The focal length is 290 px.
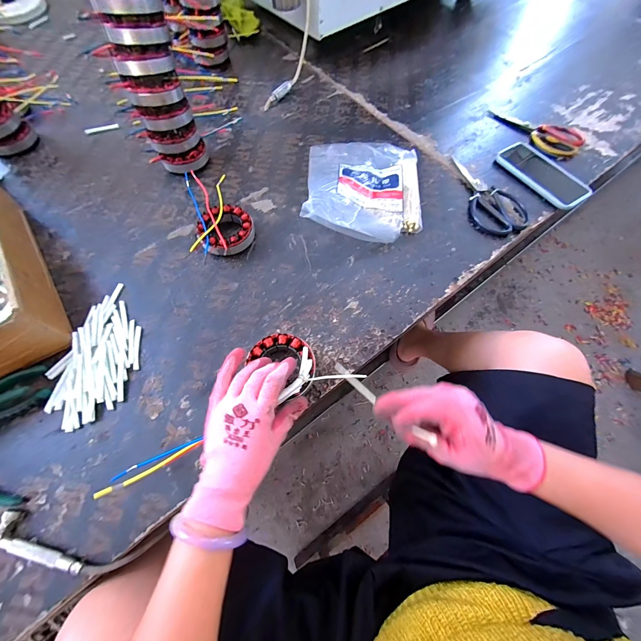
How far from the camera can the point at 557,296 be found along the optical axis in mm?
1045

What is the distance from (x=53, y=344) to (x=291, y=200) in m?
0.411

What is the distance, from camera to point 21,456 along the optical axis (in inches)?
13.34

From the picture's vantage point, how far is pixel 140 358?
385 mm

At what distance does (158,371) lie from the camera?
1.245 feet

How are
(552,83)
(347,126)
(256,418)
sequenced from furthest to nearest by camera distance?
(552,83) → (347,126) → (256,418)

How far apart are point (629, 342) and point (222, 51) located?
4.896 feet

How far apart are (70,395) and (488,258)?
2.033 ft

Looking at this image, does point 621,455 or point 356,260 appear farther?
point 621,455

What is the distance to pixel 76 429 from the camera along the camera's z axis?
13.53 inches

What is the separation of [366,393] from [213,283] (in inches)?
11.18

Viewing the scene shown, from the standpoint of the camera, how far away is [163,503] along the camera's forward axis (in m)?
0.318

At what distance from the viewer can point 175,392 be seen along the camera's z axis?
0.370 m

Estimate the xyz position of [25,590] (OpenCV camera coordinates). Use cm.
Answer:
(-29.1, 26.7, 28.2)

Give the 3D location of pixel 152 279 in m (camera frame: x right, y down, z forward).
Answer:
(-0.256, -0.063, 0.437)

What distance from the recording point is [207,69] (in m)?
0.680

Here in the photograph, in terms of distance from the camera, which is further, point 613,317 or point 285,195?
point 613,317

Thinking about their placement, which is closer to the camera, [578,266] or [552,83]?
[552,83]

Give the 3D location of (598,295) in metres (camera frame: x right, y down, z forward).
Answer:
(1.016, -0.090, 1.046)

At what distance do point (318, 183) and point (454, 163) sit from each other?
0.279m

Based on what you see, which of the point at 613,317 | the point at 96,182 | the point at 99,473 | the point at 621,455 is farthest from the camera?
the point at 613,317

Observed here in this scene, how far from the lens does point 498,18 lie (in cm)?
84.3

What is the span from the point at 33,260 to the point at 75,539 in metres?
0.364
